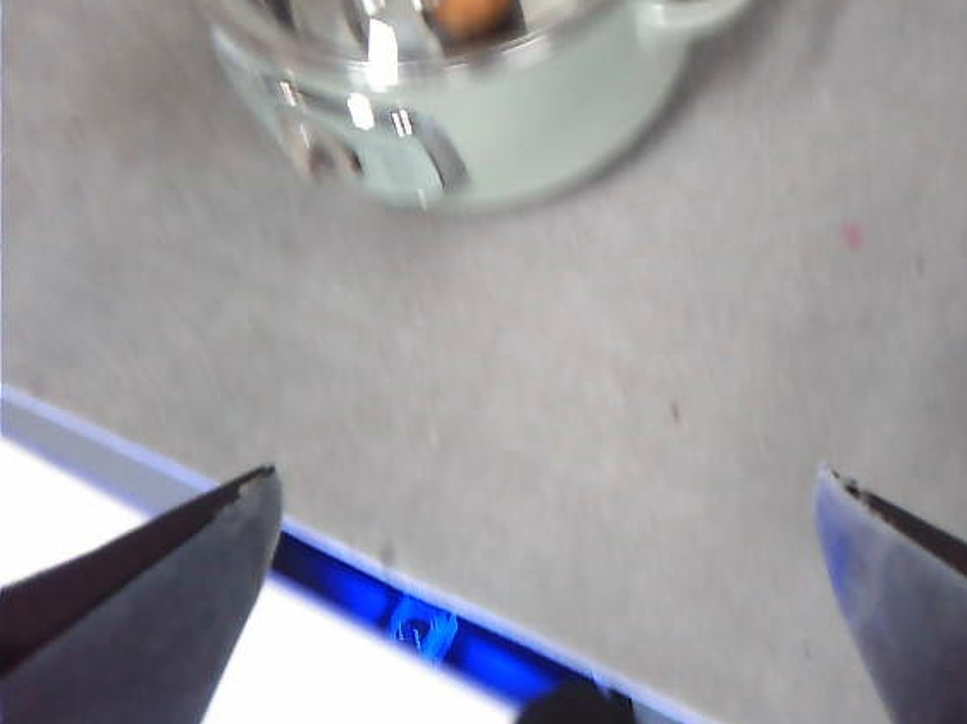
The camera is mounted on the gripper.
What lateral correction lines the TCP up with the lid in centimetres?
Left by 12.4 centimetres.
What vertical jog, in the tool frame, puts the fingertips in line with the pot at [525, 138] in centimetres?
Up by 3.0 centimetres.
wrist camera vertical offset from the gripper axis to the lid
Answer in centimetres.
Up by 8.8 centimetres.
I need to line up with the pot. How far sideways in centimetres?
Left by 1.7 centimetres.
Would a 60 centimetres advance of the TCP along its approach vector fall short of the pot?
No.
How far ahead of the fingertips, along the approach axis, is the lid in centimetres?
34.8 centimetres.
